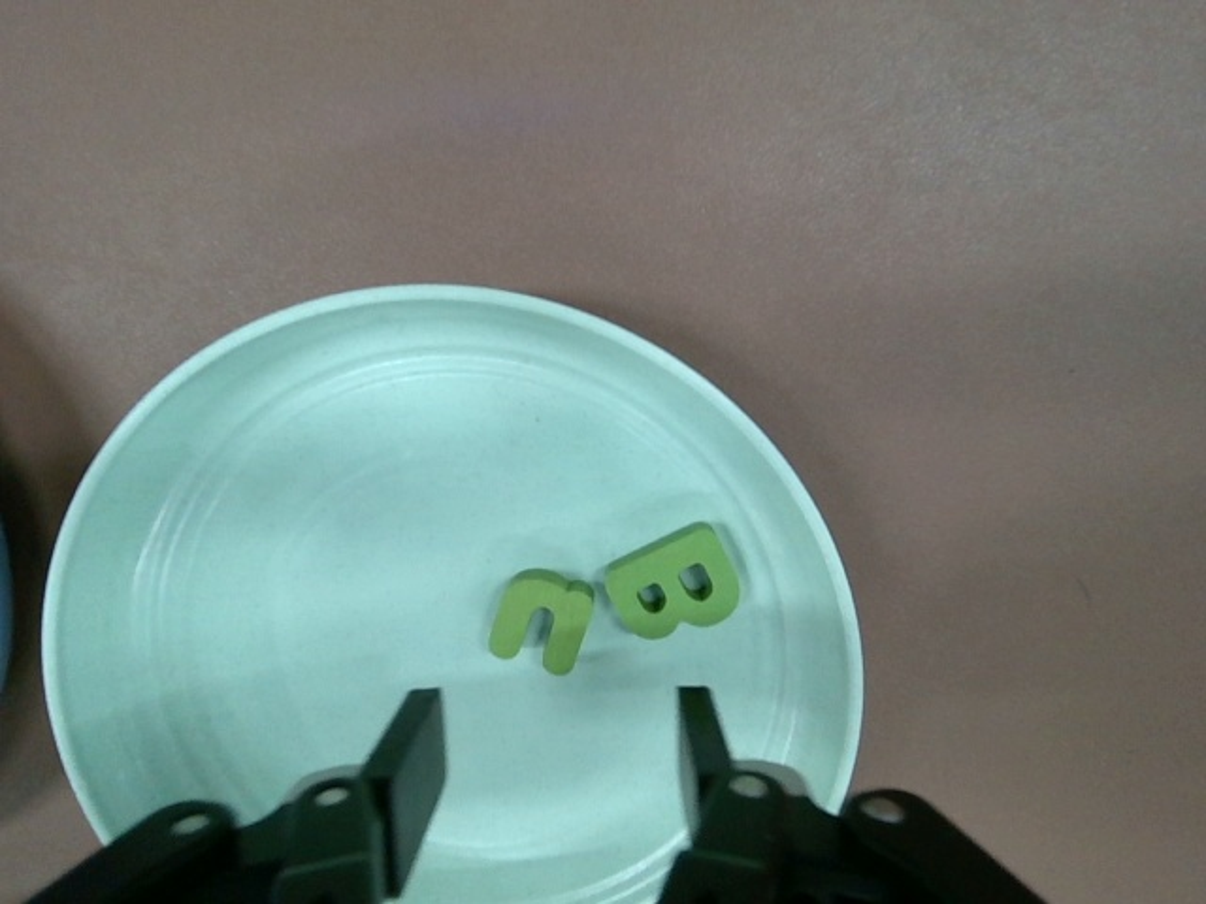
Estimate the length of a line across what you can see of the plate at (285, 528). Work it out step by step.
Physical size ≈ 18.9 cm
Edge pixels: (46, 595), (850, 595)
Size in pixels = 850 − 46 = 804 px
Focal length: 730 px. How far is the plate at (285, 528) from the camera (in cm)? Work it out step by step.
Depth = focal length × physical size / size in pixels = 730 × 18.9 / 804 = 17.2 cm
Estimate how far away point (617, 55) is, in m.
0.172
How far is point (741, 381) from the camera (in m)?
0.185
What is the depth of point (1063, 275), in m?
0.178
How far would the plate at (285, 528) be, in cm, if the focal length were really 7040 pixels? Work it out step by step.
Depth = focal length × physical size / size in pixels = 7040 × 18.9 / 804 = 165.5 cm
